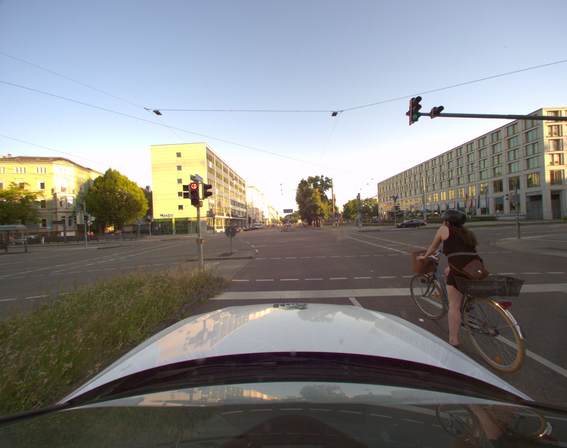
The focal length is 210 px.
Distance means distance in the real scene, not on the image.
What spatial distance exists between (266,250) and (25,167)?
6136 centimetres

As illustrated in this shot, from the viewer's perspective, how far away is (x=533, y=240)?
12742 mm

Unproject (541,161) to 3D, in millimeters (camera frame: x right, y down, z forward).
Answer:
(53208, -12699, 44454)

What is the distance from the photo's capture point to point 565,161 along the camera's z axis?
43612 mm

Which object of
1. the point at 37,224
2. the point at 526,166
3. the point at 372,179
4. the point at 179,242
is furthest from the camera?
the point at 526,166

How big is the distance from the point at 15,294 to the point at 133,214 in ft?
171

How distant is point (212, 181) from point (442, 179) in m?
76.3

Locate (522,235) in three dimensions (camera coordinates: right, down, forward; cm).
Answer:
(1783, 94, 1607)

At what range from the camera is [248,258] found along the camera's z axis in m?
9.79

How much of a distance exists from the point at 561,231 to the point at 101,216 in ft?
222

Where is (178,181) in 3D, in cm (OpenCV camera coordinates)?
(-2841, -1055, 5537)

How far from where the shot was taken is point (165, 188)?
5362 centimetres

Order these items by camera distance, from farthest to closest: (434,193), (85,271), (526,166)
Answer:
(434,193), (526,166), (85,271)

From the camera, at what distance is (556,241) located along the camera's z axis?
1192cm

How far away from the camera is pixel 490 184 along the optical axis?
183 feet

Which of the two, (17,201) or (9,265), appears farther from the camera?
(17,201)

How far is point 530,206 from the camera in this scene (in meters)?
47.4

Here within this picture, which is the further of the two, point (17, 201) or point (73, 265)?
point (17, 201)

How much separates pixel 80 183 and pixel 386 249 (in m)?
65.3

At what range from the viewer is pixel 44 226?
1942 inches

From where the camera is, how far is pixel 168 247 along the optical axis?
58.4ft

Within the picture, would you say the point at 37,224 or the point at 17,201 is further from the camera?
the point at 37,224

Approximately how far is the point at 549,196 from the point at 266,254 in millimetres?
64291
